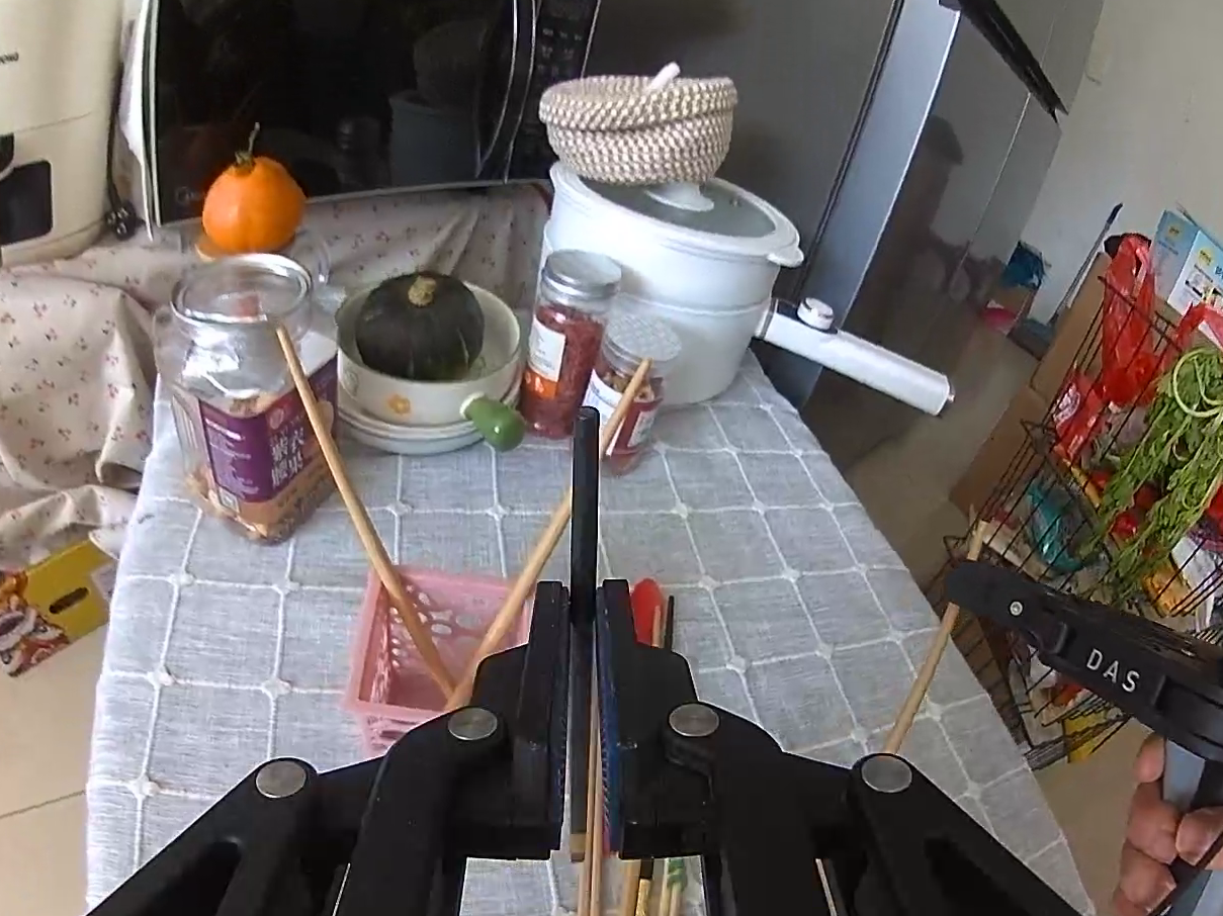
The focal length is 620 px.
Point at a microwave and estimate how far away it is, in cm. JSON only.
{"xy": [379, 66], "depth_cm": 48.5}
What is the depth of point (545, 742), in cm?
7.9
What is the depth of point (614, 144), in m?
0.478
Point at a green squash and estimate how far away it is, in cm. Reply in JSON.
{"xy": [419, 326], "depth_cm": 44.3}
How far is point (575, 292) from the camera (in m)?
0.448
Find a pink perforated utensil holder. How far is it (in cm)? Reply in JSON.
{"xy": [469, 600], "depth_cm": 29.0}
